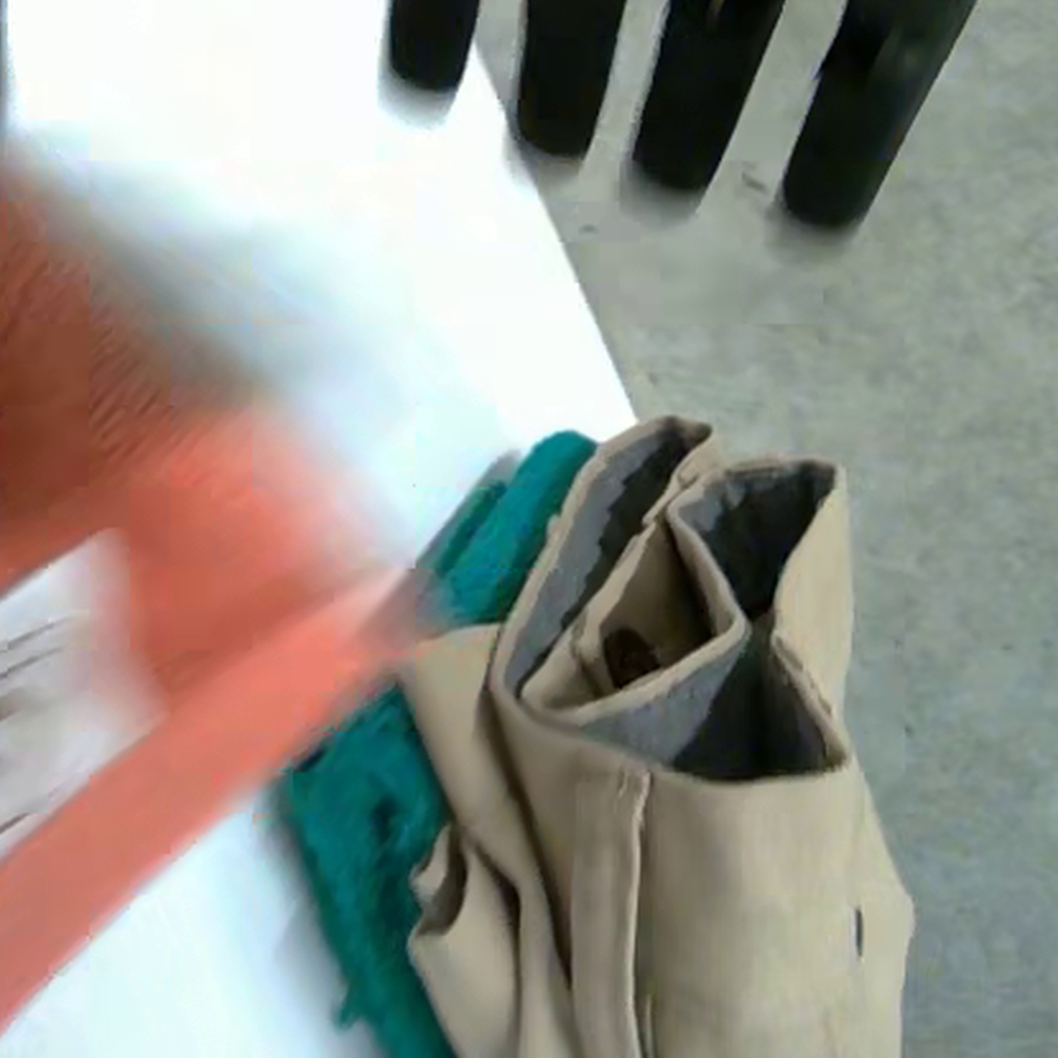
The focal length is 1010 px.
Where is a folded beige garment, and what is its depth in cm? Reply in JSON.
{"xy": [671, 801], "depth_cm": 14.9}
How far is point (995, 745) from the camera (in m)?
0.595
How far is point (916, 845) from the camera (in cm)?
63.5
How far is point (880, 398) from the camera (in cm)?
55.1
